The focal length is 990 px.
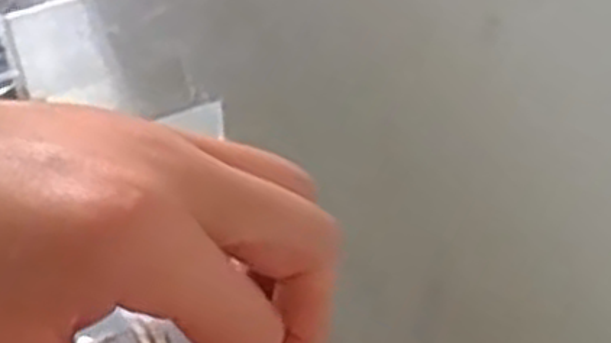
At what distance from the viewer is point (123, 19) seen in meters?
0.346

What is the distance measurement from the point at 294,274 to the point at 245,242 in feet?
0.059

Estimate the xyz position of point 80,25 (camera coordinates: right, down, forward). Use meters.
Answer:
(-0.075, -0.049, 0.345)

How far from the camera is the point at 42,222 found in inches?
8.28

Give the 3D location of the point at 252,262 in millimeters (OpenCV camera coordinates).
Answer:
(-12, 22, 243)

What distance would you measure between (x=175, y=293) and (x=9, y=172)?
0.043 m

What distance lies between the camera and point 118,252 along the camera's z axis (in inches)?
8.23

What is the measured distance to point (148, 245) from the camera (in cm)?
21.2

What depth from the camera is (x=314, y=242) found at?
246mm

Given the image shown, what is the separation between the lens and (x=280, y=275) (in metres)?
0.249

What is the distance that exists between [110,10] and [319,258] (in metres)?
0.142

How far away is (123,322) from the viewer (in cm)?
28.8

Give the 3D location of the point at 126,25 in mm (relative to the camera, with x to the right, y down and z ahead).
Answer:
(-60, -50, 347)

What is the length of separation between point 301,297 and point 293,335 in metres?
0.011

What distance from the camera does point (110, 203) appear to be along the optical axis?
21.2 centimetres

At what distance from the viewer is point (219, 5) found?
1.148ft
